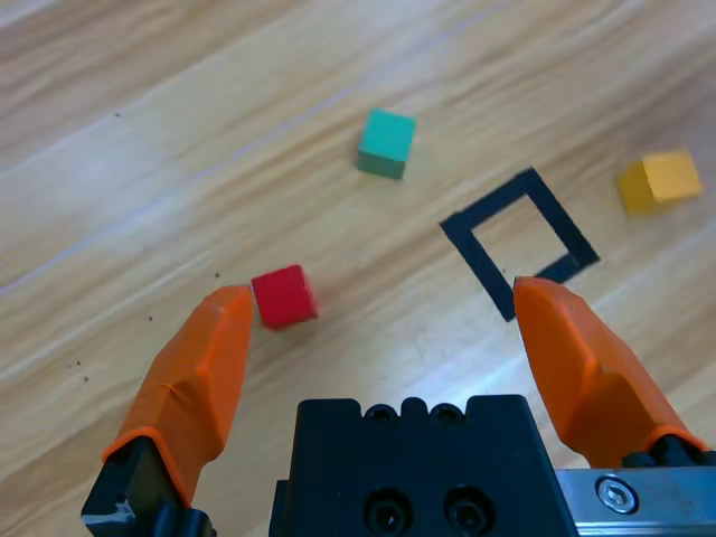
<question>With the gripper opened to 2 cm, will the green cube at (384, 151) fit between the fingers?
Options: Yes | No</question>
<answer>No</answer>
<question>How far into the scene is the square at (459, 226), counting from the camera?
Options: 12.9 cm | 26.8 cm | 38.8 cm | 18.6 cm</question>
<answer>38.8 cm</answer>
